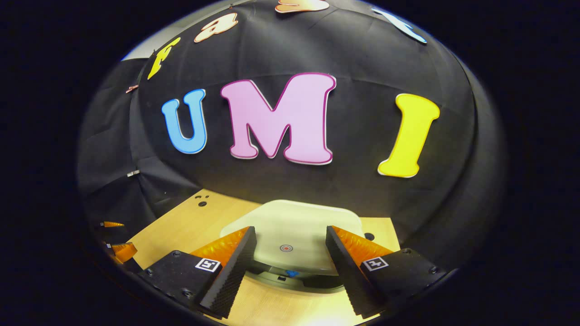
[request] In the actual world, pixel column 227, row 65 is how far from pixel column 364, row 86 in metres?
[reply] 0.407
[request] In the actual world, pixel column 306, row 189 is how far from pixel column 373, row 81 in metres?
[reply] 0.432
[request] In the actual world, pixel column 288, row 194 is how far from pixel column 171, row 124 in metres?
[reply] 0.634
[request] Need to know the nearer one: pixel column 306, row 189 or pixel column 338, row 110.
[reply] pixel column 338, row 110
[request] Need depth of pixel column 364, row 86 from the camera. Measure in metres.
[reply] 0.263
[request] Which object, pixel column 373, row 81 or pixel column 227, row 65, has more distance to the camera?
[reply] pixel column 227, row 65
[request] At what distance from the camera does pixel column 288, row 194 appear in metres?
[reply] 0.536
[request] How far back from the lens is pixel column 171, row 124 in metres?
[reply] 0.459
